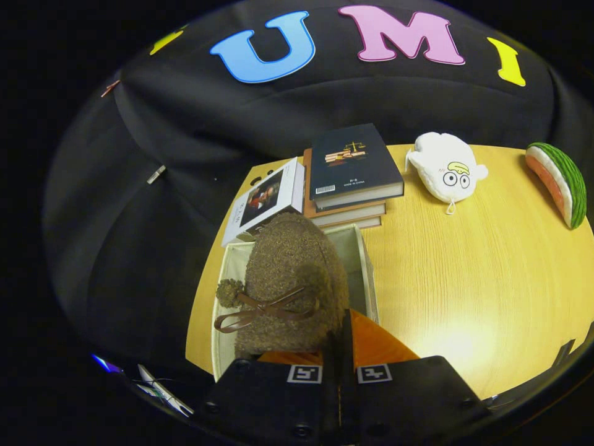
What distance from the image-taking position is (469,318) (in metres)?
0.206

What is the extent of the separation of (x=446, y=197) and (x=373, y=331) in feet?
1.228

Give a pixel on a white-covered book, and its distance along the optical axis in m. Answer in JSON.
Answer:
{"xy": [265, 199], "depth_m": 0.469}

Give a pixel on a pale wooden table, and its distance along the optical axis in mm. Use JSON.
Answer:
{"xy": [494, 279], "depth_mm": 218}

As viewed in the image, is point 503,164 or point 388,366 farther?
point 503,164

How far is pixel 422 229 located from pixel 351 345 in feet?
1.165

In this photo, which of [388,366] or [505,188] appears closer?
[388,366]

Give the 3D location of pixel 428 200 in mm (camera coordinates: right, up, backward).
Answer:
(291, 63, -385)

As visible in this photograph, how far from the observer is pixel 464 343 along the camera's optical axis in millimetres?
183

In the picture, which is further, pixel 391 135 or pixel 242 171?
pixel 242 171

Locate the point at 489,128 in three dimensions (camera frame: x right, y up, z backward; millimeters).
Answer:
(689, 441, -415)

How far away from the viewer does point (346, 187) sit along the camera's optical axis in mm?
345

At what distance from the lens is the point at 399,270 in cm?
32.5

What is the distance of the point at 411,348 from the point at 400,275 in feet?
0.512

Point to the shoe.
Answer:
(290, 279)

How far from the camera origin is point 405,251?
0.342 metres

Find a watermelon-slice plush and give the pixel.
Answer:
(558, 182)

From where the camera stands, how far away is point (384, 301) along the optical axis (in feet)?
0.990

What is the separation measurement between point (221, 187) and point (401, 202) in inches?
31.64

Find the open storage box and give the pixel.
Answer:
[365,266]

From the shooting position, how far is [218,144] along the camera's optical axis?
2.425 ft

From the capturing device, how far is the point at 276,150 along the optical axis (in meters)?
0.738
